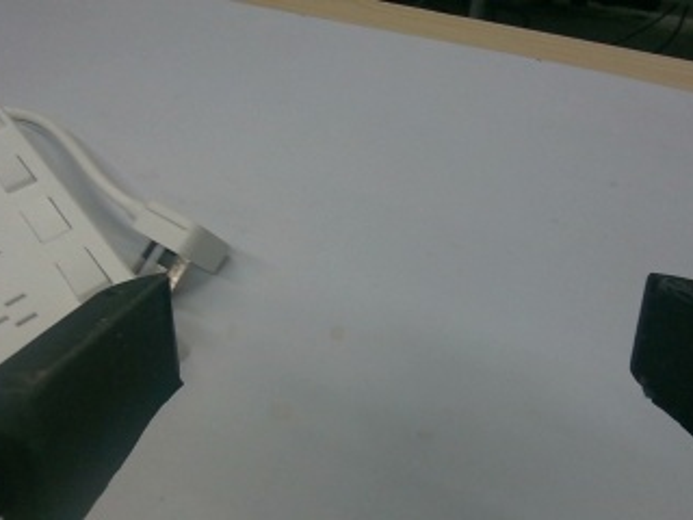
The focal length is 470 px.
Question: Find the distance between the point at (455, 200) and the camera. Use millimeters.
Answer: Somewhere near 268 millimeters.

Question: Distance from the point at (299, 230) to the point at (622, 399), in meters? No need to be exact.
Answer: Just about 0.17 meters.

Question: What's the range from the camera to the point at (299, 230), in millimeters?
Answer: The camera is 254 millimeters from the point at (299, 230).

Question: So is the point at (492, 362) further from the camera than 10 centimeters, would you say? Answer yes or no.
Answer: Yes.

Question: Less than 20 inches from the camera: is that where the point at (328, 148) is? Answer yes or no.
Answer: Yes.

